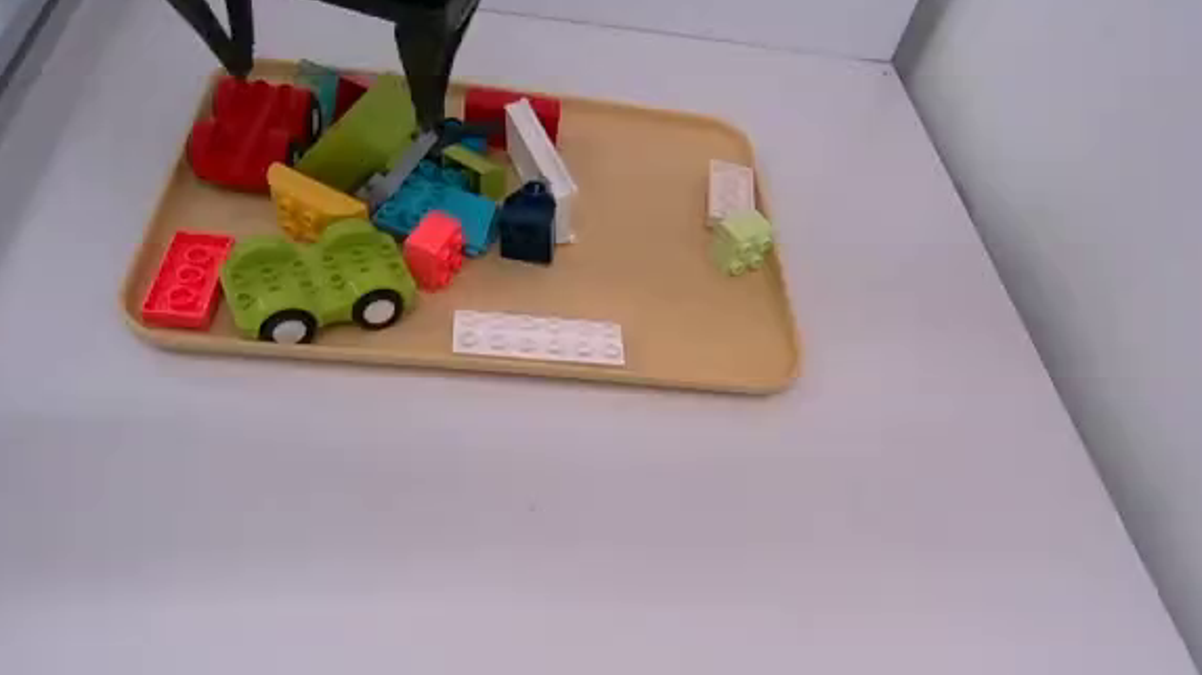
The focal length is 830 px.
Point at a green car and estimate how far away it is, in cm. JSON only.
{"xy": [288, 288], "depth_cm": 43.1}
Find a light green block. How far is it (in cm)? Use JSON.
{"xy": [372, 135], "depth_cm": 47.9}
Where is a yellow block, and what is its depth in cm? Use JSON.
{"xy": [307, 204], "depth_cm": 46.3}
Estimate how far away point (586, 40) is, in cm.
68.3
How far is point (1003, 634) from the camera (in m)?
0.420
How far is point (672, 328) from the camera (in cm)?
49.9
